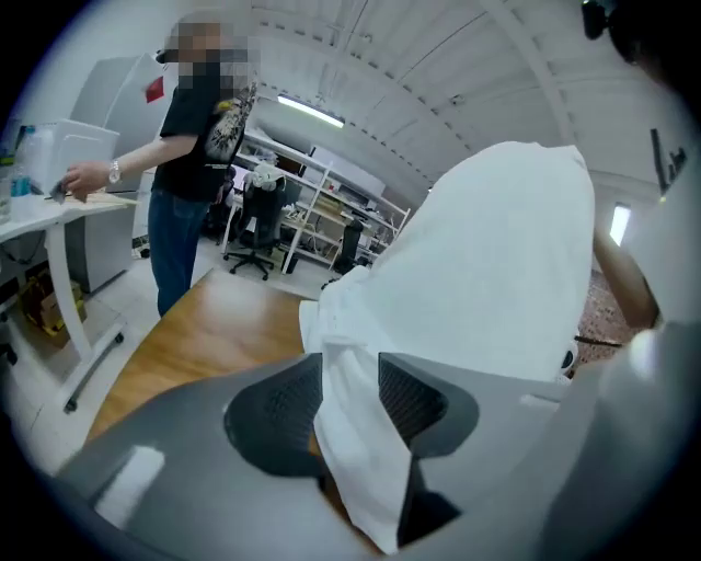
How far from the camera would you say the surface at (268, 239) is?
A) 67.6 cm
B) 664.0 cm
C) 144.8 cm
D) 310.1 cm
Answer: C
